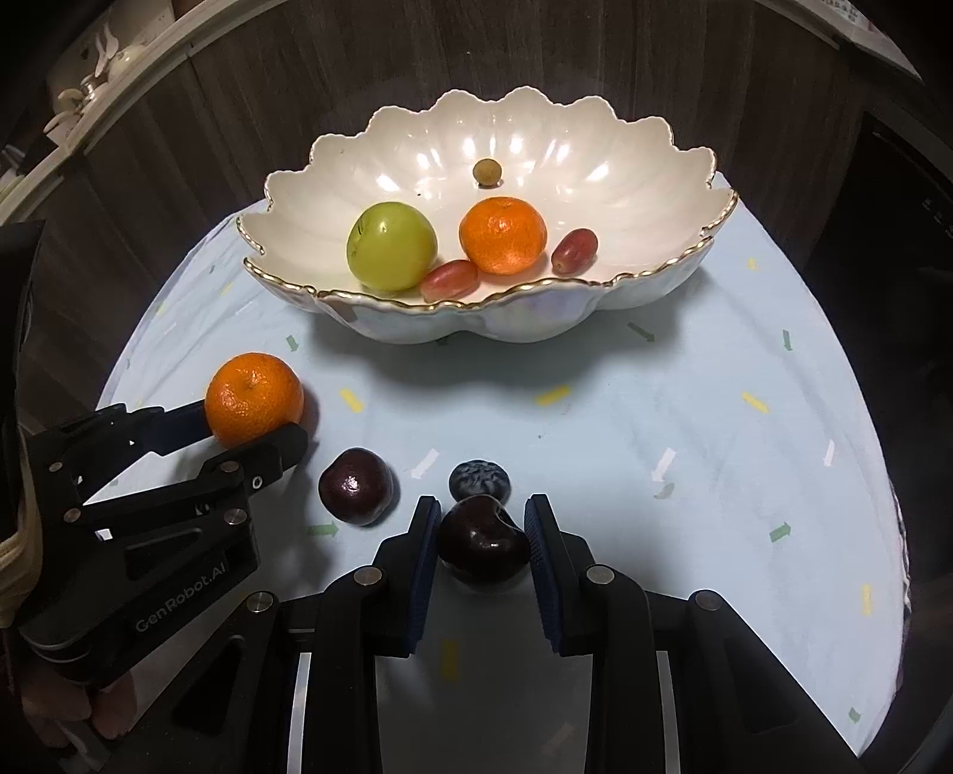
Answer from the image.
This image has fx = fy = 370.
* **width across the dark cherry at (481, 544):** 2.4 cm
* **larger camera distance the cloth at (696, 431) or the scalloped white bowl at (610, 175):** the scalloped white bowl
* **dist the cloth at (696, 431) to the orange at (501, 232):** 12.8 cm
